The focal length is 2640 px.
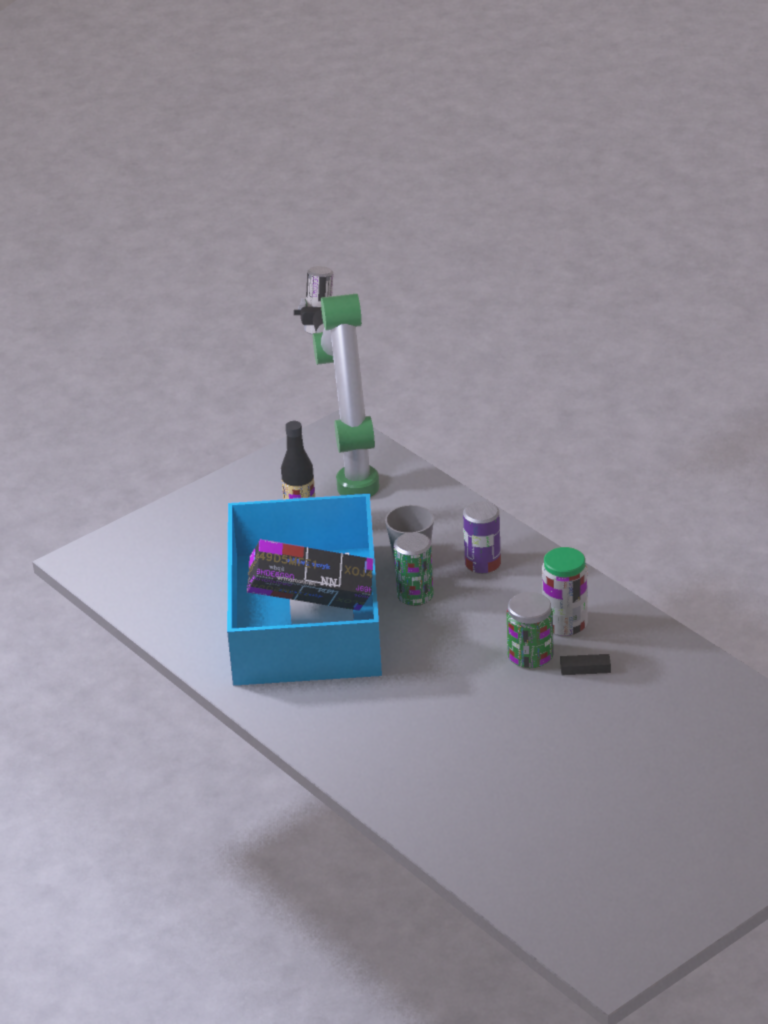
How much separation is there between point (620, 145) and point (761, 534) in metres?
1.94

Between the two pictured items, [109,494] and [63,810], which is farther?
[109,494]

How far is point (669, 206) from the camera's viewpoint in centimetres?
741.4

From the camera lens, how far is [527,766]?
4.38 metres

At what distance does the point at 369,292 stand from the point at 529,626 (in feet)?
8.90

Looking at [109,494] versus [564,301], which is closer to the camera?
[109,494]

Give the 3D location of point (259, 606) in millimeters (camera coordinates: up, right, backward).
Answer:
(-171, -225, -4767)

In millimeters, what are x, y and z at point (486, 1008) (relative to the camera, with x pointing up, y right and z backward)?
(-936, 193, -4978)

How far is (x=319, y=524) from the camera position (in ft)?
15.94

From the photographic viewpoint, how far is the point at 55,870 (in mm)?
5341

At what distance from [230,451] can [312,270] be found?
1254mm

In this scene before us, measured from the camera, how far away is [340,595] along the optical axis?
457.0 centimetres

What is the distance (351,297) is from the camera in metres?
4.91

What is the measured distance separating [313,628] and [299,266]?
9.365 ft

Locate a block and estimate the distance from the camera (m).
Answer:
[585, 664], 4.563 m

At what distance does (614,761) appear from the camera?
4385 mm

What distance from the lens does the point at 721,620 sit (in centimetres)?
589.4

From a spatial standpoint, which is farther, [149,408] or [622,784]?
[149,408]
